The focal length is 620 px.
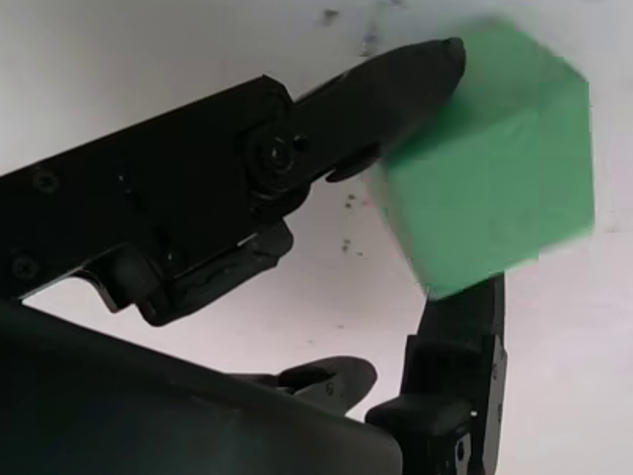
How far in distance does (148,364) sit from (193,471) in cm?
1.2

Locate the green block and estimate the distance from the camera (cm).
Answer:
(490,175), 13.4 cm

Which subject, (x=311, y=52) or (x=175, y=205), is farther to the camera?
(x=311, y=52)

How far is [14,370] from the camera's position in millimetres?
58

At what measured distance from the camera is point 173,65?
19.7 cm

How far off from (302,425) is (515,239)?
89 mm

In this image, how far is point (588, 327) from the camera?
276 millimetres

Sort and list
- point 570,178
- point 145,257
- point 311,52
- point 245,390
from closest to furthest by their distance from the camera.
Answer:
point 245,390, point 145,257, point 570,178, point 311,52

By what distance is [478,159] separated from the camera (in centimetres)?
13.2

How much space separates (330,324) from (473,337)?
0.148m

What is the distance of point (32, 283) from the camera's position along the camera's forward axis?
0.284 ft

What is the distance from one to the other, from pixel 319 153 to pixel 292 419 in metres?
0.052

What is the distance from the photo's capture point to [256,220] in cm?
10.6

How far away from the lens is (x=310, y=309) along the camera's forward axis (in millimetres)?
282

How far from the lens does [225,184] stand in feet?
0.333

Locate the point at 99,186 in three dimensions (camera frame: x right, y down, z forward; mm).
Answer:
(-31, -7, 91)

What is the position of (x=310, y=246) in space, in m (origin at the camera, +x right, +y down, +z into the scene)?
(-0.002, 0.004, 0.249)

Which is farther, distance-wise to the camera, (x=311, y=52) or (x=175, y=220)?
(x=311, y=52)
